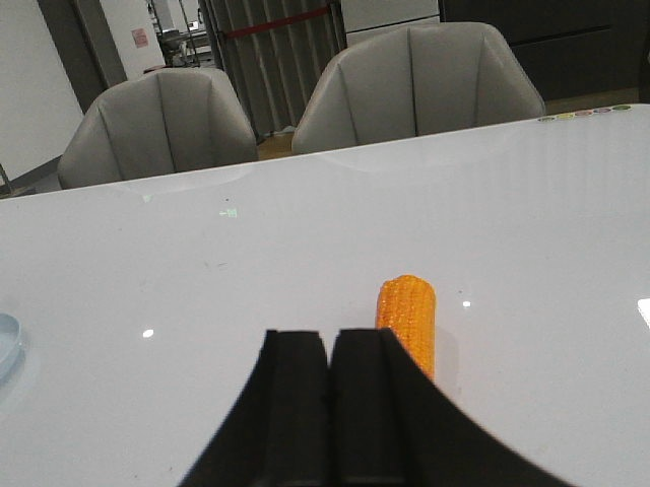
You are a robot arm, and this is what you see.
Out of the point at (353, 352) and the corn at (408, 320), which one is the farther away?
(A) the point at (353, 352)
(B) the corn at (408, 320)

(B)

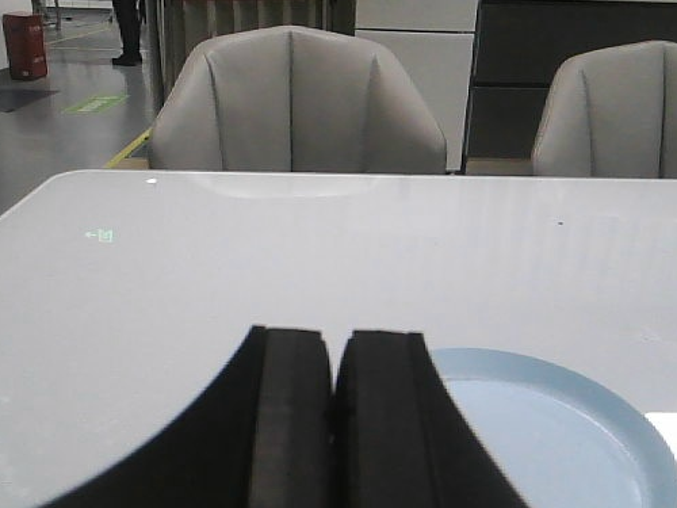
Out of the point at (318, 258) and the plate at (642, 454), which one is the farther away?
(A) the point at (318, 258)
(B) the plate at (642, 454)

(A)

